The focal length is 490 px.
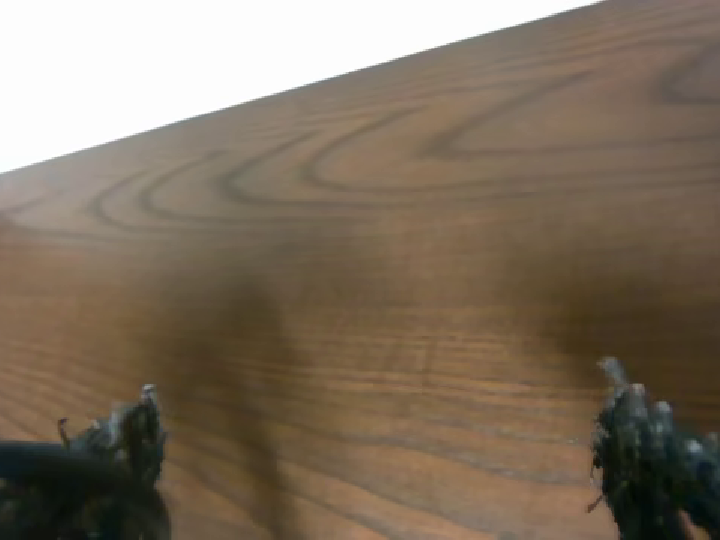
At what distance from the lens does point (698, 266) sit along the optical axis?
8.49 inches

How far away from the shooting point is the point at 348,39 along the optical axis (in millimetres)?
393

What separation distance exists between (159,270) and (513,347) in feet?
1.00

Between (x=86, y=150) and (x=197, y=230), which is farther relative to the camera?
(x=86, y=150)

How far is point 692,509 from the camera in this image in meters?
0.08

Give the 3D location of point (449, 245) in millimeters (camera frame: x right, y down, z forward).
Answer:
(53, -15, 287)

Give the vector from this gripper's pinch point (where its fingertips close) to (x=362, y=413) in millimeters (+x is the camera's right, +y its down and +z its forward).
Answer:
(0, 42, 166)

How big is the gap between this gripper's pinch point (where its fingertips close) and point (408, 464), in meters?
0.15

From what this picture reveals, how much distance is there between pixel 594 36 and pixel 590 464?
26.4 cm

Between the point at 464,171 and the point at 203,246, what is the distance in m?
0.22

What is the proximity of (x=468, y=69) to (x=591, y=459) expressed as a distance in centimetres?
27.2

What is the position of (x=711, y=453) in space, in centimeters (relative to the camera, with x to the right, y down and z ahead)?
(5.2, 2.7, 7.0)

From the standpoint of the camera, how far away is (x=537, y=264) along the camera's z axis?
254mm

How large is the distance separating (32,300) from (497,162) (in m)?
0.47

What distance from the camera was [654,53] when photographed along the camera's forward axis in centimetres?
28.2

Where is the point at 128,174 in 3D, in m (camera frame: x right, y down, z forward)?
(-0.251, -0.104, 0.531)

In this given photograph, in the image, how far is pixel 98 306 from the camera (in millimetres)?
433

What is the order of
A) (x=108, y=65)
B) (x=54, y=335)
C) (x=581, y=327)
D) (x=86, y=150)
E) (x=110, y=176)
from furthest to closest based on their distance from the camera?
(x=86, y=150)
(x=110, y=176)
(x=108, y=65)
(x=54, y=335)
(x=581, y=327)

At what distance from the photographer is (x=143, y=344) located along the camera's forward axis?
0.38 m

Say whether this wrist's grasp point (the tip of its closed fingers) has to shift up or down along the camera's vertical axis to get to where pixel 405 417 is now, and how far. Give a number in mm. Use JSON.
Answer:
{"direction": "down", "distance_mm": 41}

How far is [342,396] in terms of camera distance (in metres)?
0.27

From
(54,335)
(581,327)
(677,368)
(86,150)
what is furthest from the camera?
(86,150)

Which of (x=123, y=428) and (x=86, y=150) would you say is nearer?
(x=123, y=428)

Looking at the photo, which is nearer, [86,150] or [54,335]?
[54,335]

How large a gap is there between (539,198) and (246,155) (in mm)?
268

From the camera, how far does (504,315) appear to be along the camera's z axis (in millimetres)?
249

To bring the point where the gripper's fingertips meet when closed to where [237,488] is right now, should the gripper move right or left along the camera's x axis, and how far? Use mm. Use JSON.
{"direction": "left", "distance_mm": 70}
